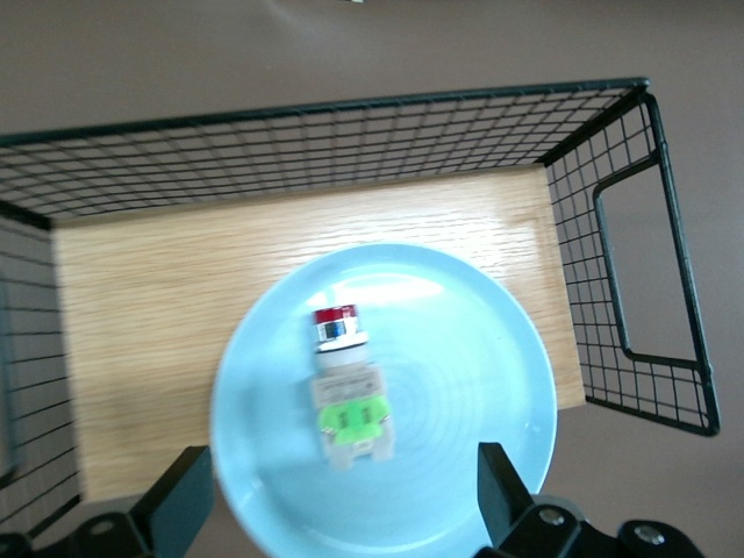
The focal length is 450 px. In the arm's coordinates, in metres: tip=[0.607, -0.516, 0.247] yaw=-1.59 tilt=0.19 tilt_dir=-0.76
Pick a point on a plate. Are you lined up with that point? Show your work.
Plate: at (458, 349)
Spot straight below the gripper: (338, 412)
Error right in the image ~ 0.072 m
Error up in the image ~ 0.028 m
Image right, in the arm's axes = (cos(yaw), sin(yaw)) = (cos(-1.59), sin(-1.59)) = (-0.019, -1.000)
Image up, in the arm's axes = (-sin(yaw), cos(yaw)) = (1.000, -0.019)
Move = error right * image right + error up * image up = 0.072 * (-0.019, -1.000) + 0.028 * (1.000, -0.019) = (0.027, -0.073) m
New position = tip + move = (0.607, -0.516) + (0.027, -0.073) = (0.634, -0.589) m
Distance to move = sqrt(0.027**2 + (-0.073)**2) = 0.078 m
Lined up (within 0.02 m)? 0.078 >= 0.02, so no
